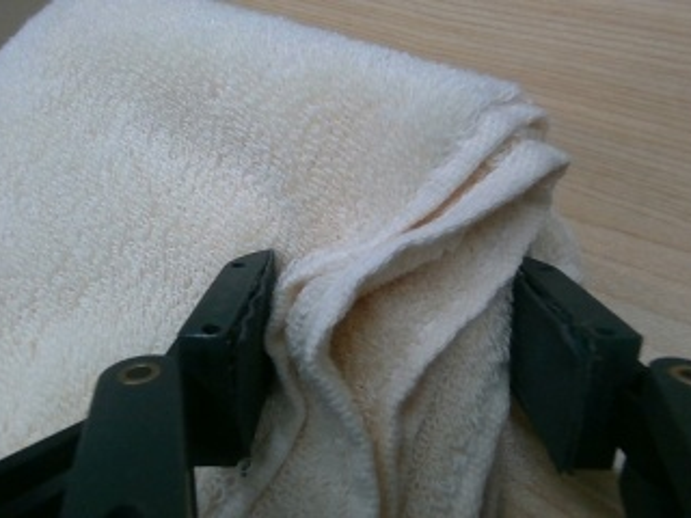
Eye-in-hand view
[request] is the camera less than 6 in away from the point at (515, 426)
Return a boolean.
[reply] true
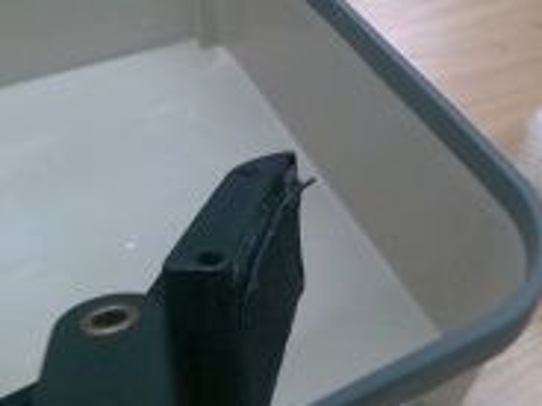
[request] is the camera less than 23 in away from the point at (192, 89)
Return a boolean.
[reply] true
